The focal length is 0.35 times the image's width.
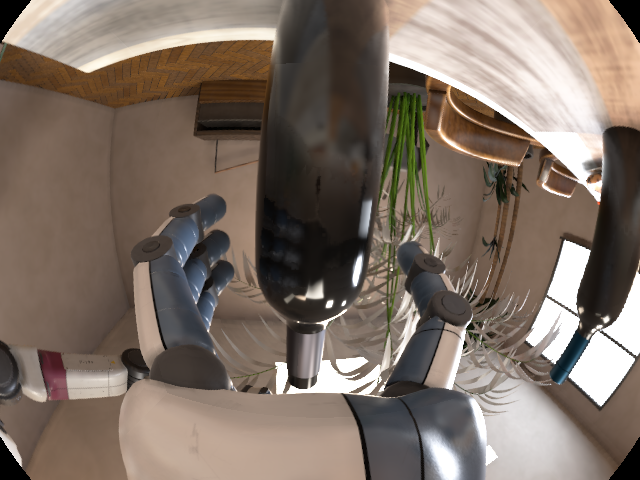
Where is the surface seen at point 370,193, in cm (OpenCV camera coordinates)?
(2.5, -2.3, 11.0)

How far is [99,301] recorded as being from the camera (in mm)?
1692

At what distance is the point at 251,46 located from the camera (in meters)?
1.034

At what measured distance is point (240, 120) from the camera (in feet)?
5.678

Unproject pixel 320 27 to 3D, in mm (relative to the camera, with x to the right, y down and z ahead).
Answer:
(0, -103, 75)

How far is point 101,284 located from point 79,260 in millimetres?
492

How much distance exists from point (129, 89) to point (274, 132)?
8.398ft

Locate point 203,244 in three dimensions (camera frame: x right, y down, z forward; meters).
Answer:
(-0.063, 0.002, 0.111)

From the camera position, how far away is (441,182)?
2.617 metres

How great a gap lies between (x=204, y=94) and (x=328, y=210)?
7.224 ft

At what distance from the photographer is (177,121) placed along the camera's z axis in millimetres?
1878

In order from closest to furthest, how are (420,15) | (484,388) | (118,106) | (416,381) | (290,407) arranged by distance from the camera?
(290,407) → (416,381) → (420,15) → (484,388) → (118,106)

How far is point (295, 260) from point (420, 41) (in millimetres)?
192

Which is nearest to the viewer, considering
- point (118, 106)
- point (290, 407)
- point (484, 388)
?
point (290, 407)

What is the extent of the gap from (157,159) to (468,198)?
4061 millimetres

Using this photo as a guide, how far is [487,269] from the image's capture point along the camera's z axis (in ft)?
8.929

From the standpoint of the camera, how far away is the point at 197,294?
9.1cm

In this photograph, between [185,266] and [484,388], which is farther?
[484,388]

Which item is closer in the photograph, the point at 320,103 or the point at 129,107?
the point at 320,103

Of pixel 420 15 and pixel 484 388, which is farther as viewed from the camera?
pixel 484 388

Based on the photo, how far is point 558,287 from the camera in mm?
1504

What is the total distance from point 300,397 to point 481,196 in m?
3.778

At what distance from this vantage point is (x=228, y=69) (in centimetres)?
134.6
